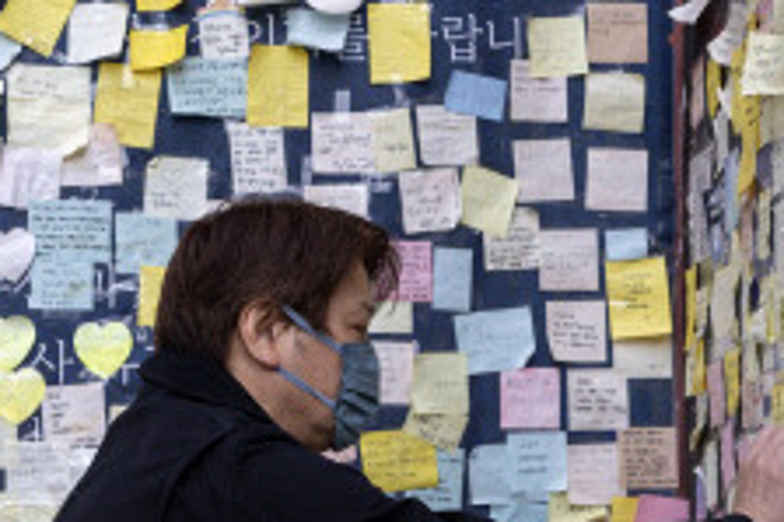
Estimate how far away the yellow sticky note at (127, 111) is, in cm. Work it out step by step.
Endpoints: (124, 62), (124, 147)
True span ≈ 13.1 cm
Apparent span = 147 - 62 = 85 px
Focal length ≈ 2370 px
Depth = focal length * true span / apparent span = 2370 * 13.1 / 85 = 365.3 cm
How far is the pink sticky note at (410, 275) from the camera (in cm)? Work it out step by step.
Endpoints: (414, 240), (412, 303)
True span ≈ 9.7 cm
Apparent span = sqrt((414 - 412)^2 + (303 - 240)^2) = 63 px
Depth = focal length * true span / apparent span = 2370 * 9.7 / 63 = 364.9 cm
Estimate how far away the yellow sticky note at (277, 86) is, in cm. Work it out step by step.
Endpoints: (277, 44), (278, 128)
True span ≈ 12.9 cm
Apparent span = sqrt((278 - 277)^2 + (128 - 44)^2) = 84 px
Depth = focal length * true span / apparent span = 2370 * 12.9 / 84 = 364.0 cm
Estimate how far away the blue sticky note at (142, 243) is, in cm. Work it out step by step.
Endpoints: (114, 234), (179, 234)
True span ≈ 10.1 cm
Apparent span = 179 - 114 = 65 px
Depth = focal length * true span / apparent span = 2370 * 10.1 / 65 = 368.3 cm
